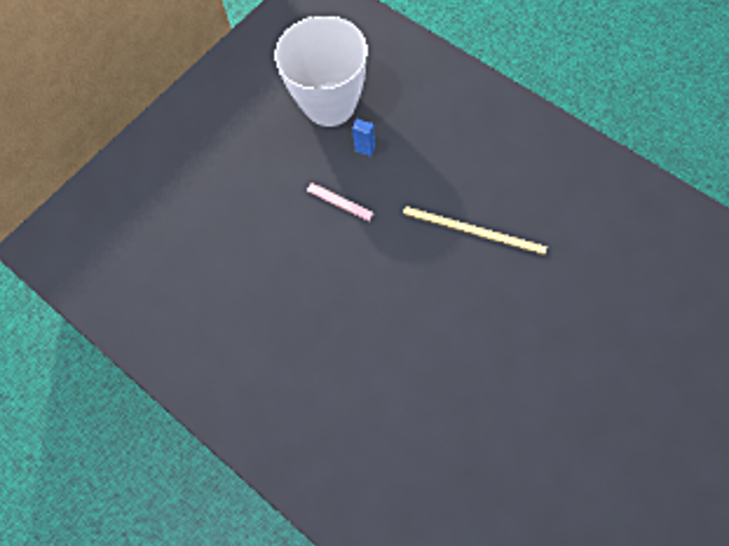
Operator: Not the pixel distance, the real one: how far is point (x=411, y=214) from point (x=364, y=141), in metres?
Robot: About 0.10 m.
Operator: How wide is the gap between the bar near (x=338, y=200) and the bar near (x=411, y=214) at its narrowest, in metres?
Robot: About 0.03 m.
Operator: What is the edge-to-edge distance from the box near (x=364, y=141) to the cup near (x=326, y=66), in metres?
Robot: About 0.02 m.
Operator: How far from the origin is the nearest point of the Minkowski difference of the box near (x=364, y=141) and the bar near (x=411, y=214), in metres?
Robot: About 0.08 m.
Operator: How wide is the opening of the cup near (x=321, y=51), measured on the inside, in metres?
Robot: About 0.10 m.
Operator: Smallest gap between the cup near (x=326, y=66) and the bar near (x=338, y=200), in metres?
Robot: About 0.08 m.
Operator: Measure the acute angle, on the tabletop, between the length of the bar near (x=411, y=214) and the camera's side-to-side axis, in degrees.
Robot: About 19 deg.
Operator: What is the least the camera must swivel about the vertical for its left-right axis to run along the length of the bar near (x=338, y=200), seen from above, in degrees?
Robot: About 30 deg.
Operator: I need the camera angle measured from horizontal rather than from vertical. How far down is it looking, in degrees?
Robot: About 68 deg.
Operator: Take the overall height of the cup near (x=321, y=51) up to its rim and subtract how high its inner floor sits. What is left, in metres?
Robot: About 0.10 m.
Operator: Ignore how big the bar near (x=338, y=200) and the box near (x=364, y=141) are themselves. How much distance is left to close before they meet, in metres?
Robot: About 0.06 m.
